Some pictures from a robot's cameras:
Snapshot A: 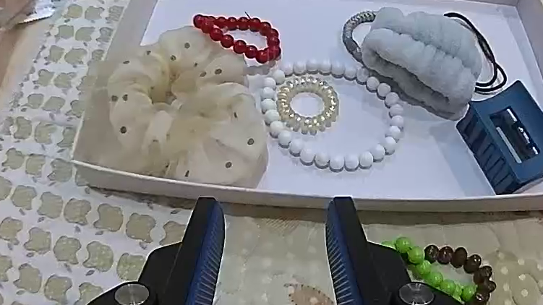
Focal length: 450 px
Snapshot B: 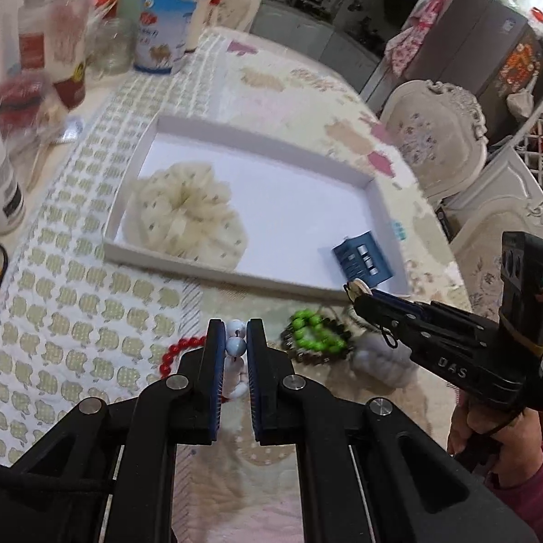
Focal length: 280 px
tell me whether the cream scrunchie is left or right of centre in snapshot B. Left.
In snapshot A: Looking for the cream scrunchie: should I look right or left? Left.
